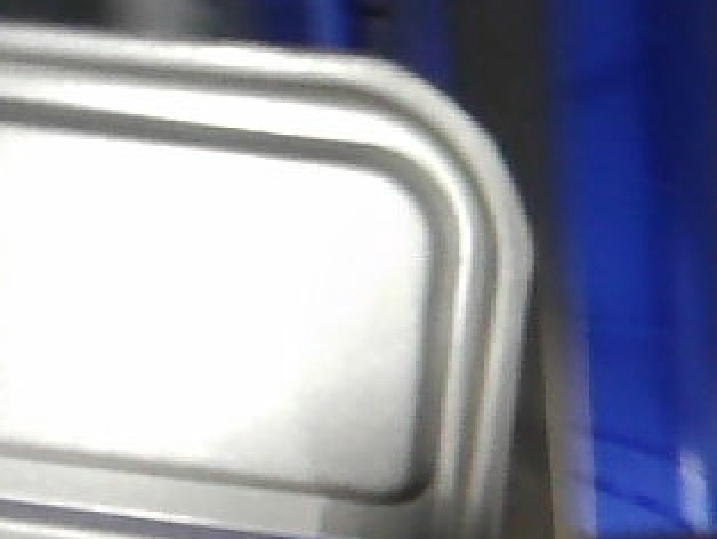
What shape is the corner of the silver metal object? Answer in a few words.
Rounded

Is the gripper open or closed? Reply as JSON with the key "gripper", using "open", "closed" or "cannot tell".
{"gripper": "cannot tell"}

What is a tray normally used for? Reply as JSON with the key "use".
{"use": "holding or carrying things"}

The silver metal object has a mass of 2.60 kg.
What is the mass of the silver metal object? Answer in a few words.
2.60 kg

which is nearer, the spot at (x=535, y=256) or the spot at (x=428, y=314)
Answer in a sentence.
Out of the spot at (x=535, y=256) and the spot at (x=428, y=314), closest to the camera is the spot at (x=428, y=314).

